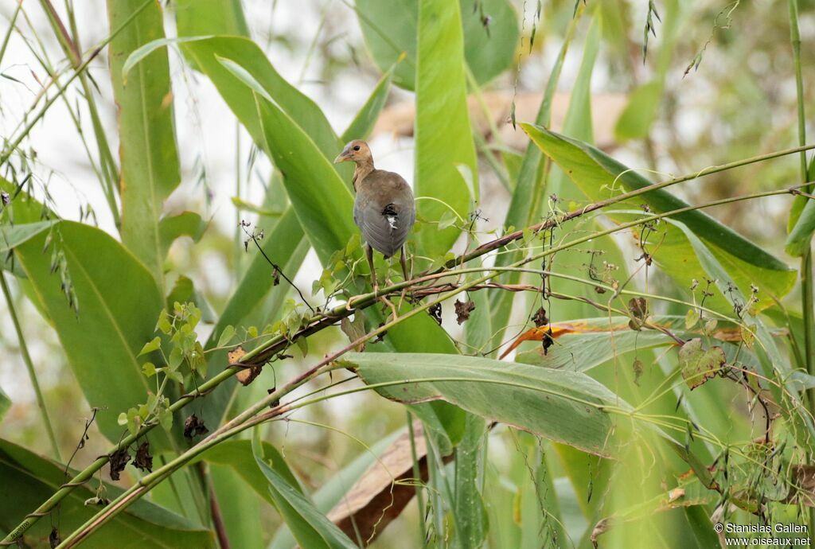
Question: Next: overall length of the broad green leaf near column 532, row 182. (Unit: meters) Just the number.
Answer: 0.57

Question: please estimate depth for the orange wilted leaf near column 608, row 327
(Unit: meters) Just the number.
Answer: 1.94

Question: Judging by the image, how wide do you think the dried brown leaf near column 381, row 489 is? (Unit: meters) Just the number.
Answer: 0.09

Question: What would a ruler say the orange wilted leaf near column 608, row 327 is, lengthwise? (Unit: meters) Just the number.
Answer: 0.41

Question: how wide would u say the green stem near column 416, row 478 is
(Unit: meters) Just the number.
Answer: 0.01

